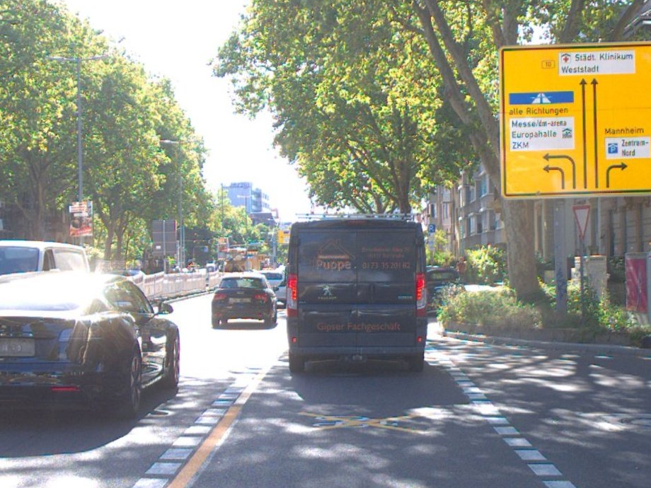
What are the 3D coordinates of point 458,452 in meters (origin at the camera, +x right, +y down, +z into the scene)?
(1.13, 1.69, 9.66)

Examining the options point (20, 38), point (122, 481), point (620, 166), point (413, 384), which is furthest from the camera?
point (20, 38)

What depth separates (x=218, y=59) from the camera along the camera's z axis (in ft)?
200

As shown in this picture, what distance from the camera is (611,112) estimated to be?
79.0 ft

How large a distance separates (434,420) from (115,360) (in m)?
3.27

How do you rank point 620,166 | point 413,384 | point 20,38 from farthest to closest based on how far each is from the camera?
point 20,38 > point 620,166 > point 413,384

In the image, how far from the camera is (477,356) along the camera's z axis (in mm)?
19529

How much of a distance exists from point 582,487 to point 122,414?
4753 mm

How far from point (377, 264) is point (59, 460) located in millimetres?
7401

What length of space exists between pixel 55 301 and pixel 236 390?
393 centimetres

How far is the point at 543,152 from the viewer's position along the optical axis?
79.5 ft

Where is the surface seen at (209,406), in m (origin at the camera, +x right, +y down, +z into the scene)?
(-1.29, 1.71, 12.67)

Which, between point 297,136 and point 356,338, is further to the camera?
point 297,136

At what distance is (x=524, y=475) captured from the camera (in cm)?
853

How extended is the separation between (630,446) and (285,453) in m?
3.03

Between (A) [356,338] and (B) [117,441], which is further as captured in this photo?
(A) [356,338]

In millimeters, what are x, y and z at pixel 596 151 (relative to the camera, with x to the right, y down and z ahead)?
(5753, -1864, 24074)

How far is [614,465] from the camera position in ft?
29.7

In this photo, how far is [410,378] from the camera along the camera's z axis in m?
15.7

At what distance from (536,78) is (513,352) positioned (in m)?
6.65

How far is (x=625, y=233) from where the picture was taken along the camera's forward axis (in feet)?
168

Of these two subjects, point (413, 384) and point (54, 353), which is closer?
point (54, 353)

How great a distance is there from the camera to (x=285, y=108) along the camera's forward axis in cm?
6259
